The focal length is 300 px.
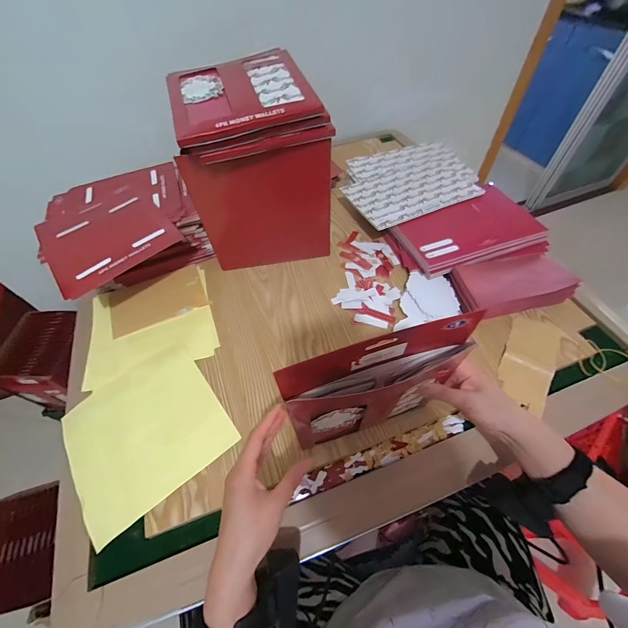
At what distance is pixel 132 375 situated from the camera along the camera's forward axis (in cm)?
48.4

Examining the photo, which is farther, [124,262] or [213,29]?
[213,29]

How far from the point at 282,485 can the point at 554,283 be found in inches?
20.68

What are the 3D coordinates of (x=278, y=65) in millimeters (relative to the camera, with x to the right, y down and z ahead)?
(-50, -353, 426)

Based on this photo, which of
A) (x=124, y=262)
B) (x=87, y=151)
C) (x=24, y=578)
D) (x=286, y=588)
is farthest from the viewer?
(x=87, y=151)

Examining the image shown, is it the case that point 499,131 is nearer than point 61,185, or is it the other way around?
point 61,185

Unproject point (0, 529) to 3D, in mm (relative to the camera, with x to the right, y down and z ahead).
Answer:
(-574, 395, 550)

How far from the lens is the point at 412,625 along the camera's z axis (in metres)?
0.325

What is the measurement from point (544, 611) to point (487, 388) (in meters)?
0.381

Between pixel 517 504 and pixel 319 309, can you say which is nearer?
pixel 517 504

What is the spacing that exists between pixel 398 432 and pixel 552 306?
349 millimetres

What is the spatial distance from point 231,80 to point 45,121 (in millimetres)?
761

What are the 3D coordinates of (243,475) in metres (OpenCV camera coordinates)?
(-0.067, 0.154, 0.288)

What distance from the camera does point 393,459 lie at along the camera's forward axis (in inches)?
16.06

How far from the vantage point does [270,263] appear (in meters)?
0.609

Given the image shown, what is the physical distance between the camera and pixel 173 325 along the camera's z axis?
0.535m

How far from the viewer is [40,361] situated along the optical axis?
30.77 inches

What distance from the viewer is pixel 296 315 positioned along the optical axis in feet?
1.772

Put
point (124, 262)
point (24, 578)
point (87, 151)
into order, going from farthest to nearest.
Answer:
point (87, 151), point (24, 578), point (124, 262)

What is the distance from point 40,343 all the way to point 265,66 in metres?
0.883

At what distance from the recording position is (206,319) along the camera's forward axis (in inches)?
21.31

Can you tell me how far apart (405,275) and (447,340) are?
0.981 feet

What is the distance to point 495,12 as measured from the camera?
81.8 centimetres
